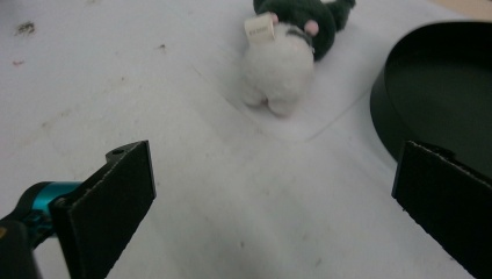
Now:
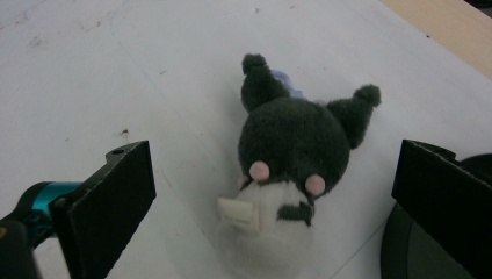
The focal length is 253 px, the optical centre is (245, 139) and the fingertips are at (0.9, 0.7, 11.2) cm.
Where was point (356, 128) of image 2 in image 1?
[339, 19]
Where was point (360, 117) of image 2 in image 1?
[341, 10]
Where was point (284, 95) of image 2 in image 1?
out of view
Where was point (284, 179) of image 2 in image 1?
[288, 23]
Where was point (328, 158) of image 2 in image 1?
[320, 18]
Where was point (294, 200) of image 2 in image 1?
[297, 30]
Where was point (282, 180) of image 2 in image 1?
[287, 23]
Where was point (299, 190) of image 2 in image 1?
[300, 29]
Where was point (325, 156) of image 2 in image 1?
[317, 16]
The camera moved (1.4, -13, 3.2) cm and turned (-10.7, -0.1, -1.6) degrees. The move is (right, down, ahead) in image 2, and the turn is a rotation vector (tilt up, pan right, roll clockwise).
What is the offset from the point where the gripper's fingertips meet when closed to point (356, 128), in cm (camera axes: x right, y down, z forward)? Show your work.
Same point in image 1: (339, 19)
Lens distortion: small
Corrected for the turn = (339, 19) rotated by (10.7, 0.1, 1.6) degrees = (355, -42)
Shift in y = -42 - 128 = -170 px
Pixels from centre = -42 - 139 = -181 px
Depth = (focal length × move down - pixels from centre × move ahead) / shift = (253 × (-13) - (-181) × 3.2) / (-170) = (-3289 - (-579.2)) / (-170) = -2709.8 / (-170) = 15.9 cm
Right of the camera = (x - centre x) × depth / focal length = (356 - 245) × 15.9 / 253 = 7.0 cm
Down from the camera = (y - centre y) × depth / focal length = (128 - 139) × 15.9 / 253 = -0.7 cm
Offset = (right, down, depth) - fingertips = (7.0, -0.7, 15.9) - (0.9, 0.7, 11.2) = (6.1, -1.4, 4.7) cm
Between the fingers? no
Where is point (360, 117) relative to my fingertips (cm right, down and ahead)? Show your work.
Same point in image 1: (341, 10)
Lens distortion: small
Corrected for the turn = (341, 10) rotated by (10.7, 0.1, 1.6) degrees = (358, -53)
Shift in y = -53 - 117 = -170 px
Pixels from centre = -53 - 139 = -192 px
Depth = (focal length × move down - pixels from centre × move ahead) / shift = (253 × (-13) - (-192) × 3.2) / (-170) = (-3289 - (-614.4)) / (-170) = -2674.6 / (-170) = 15.7 cm
Right of the camera = (x - centre x) × depth / focal length = (360 - 245) × 15.7 / 253 = 7.1 cm
Down from the camera = (y - centre y) × depth / focal length = (117 - 139) × 15.7 / 253 = -1.4 cm
Offset = (right, down, depth) - fingertips = (7.1, -1.4, 15.7) - (0.9, 0.7, 11.2) = (6.2, -2.1, 4.5) cm
Between the fingers? no
